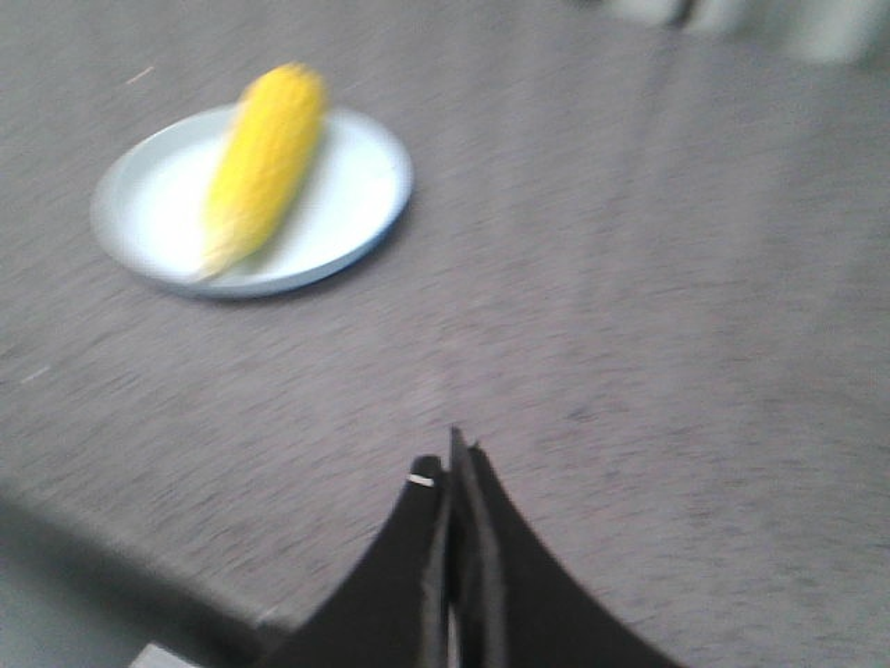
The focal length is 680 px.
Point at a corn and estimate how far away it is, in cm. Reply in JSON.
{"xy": [276, 131], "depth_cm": 43.4}
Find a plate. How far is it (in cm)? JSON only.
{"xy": [351, 201], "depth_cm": 46.0}
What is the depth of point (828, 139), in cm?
55.6
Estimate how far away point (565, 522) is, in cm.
30.7
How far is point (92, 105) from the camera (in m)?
0.54
